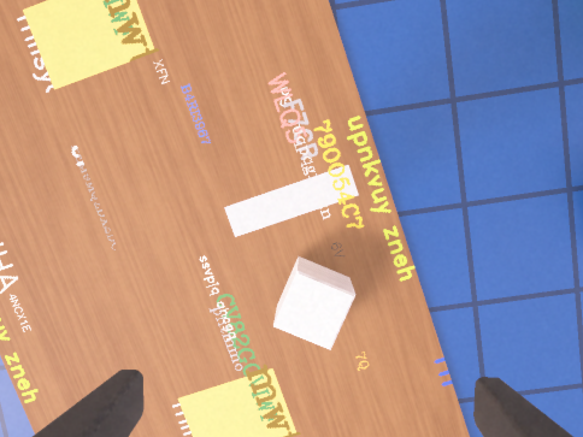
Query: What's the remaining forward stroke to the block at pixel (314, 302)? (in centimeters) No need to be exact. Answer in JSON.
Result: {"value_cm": 6}
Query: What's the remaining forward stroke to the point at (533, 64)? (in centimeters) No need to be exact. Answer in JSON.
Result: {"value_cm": 9}
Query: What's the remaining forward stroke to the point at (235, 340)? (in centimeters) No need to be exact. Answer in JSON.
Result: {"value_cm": 9}
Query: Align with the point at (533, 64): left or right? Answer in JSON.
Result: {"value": "right"}
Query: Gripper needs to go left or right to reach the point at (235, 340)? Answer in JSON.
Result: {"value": "left"}
